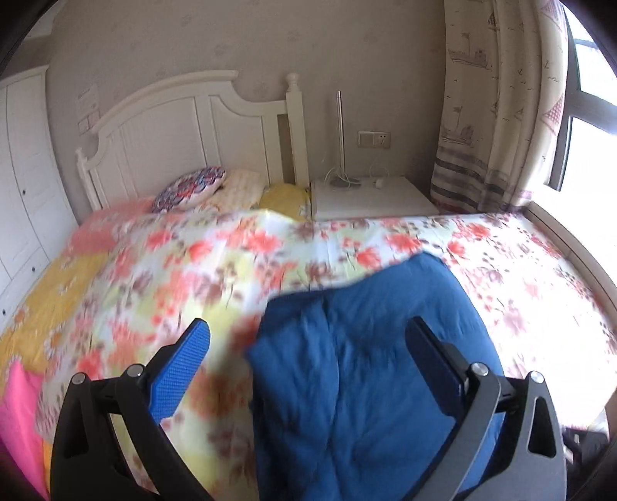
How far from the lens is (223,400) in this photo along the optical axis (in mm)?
238

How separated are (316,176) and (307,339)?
3.586 feet

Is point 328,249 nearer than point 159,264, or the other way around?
point 159,264

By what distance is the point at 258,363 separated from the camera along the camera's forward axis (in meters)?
0.187

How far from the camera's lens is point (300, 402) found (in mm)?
161

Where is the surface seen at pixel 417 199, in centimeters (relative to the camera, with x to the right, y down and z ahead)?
(48.3, -23.2, 95.5)

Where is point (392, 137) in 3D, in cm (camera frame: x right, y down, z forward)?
(43.9, -59.6, 107.0)

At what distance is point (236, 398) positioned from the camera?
0.797 feet

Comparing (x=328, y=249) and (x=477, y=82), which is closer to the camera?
(x=328, y=249)

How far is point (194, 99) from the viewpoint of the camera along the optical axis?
2.947ft

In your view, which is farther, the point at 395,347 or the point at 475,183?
the point at 475,183

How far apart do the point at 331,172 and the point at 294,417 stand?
1.159 m

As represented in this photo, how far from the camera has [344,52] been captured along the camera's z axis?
2.682 feet

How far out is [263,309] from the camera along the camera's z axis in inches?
14.31

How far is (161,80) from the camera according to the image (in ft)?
2.639

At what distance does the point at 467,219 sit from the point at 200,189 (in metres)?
0.934

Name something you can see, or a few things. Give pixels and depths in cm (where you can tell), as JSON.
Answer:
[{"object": "wardrobe", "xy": [23, 174]}, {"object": "curtain", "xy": [494, 115]}, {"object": "white headboard", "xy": [185, 127], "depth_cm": 98.4}, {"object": "white nightstand", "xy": [366, 196], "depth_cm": 99.2}, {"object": "jacket", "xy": [366, 366], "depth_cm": 18.3}]

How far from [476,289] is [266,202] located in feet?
2.865
